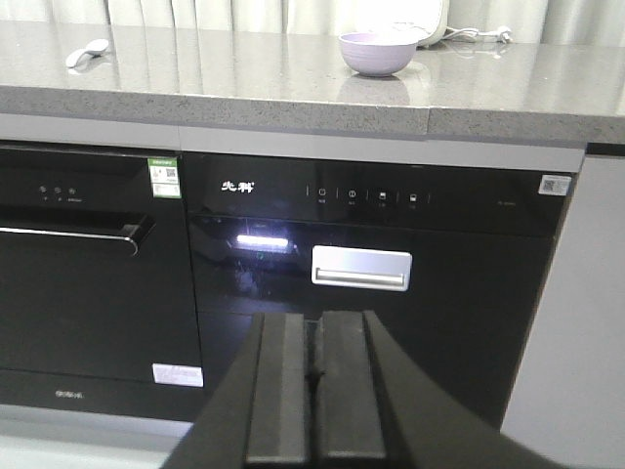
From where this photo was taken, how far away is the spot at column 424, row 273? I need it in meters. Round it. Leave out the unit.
0.81
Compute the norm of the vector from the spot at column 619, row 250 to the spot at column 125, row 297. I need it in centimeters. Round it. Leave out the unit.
84
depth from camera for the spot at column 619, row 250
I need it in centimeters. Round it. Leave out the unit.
76
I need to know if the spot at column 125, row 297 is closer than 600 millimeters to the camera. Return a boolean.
false
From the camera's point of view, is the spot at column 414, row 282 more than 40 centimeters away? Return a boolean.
true
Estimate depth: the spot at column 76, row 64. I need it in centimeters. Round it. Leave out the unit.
84
